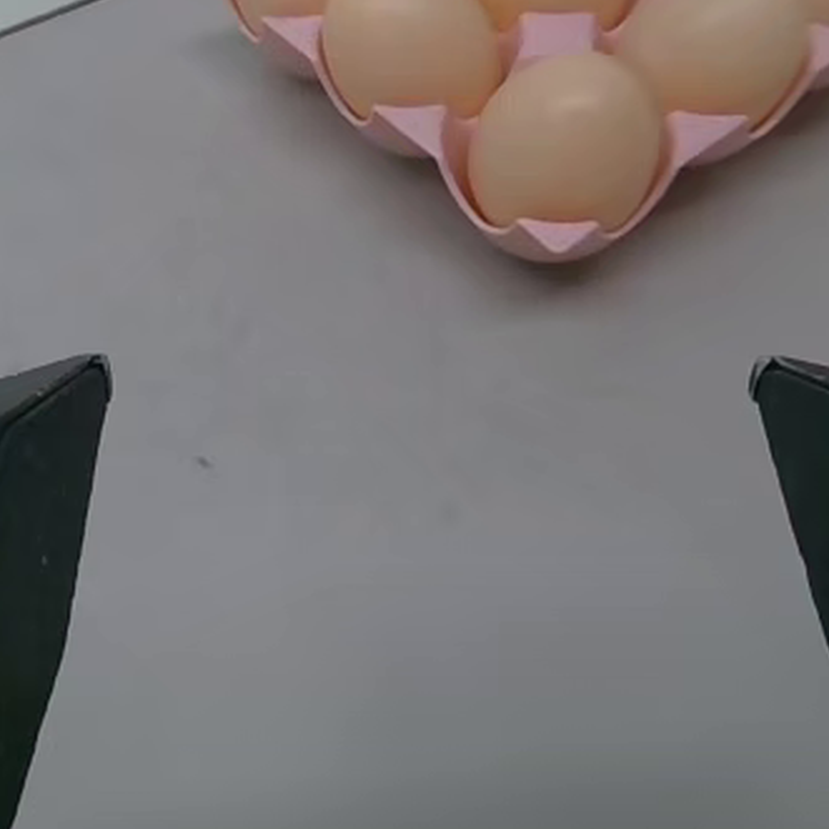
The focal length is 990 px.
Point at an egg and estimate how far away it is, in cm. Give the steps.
Pixel: (564, 149)
Edge pixels: (475, 135), (661, 143)
Apparent size = √((661 − 475)² + (143 − 135)²) = 186 px
True size ≈ 3.8 cm
Depth = focal length × true size ÷ apparent size = 990 × 3.8 ÷ 186 = 20.2 cm
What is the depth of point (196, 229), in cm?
23.5
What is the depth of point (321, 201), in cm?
24.2
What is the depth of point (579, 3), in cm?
23.8
